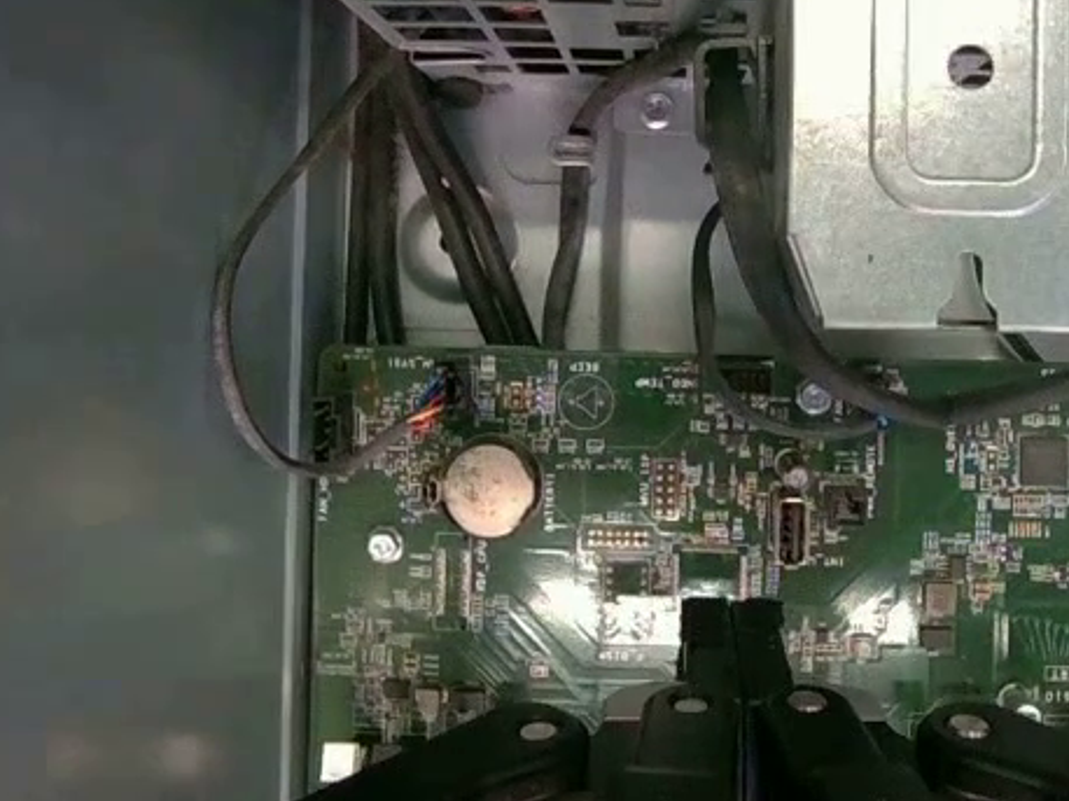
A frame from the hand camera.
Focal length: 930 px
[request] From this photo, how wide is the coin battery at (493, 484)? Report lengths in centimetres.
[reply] approx. 2 cm
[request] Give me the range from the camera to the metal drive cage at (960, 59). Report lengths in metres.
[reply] approx. 0.13 m
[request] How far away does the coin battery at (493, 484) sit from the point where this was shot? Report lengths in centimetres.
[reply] approx. 20 cm
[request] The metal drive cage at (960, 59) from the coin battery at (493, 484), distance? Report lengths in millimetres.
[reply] approx. 130 mm
